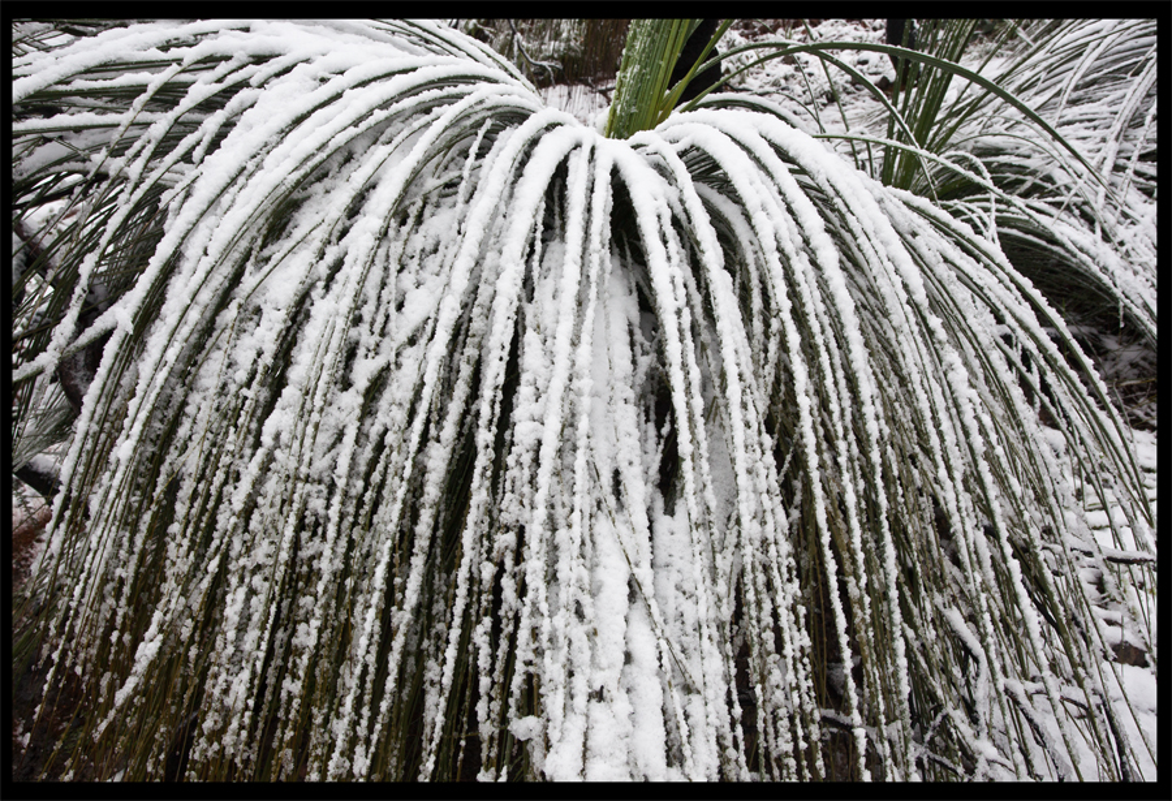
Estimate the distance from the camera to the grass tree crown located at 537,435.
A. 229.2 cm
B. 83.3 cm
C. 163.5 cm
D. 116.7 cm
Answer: B.
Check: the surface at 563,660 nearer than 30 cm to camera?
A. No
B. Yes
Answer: A.
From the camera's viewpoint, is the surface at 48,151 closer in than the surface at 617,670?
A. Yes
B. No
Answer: B.
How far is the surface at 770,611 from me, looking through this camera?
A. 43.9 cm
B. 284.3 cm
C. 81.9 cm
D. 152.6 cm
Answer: C.
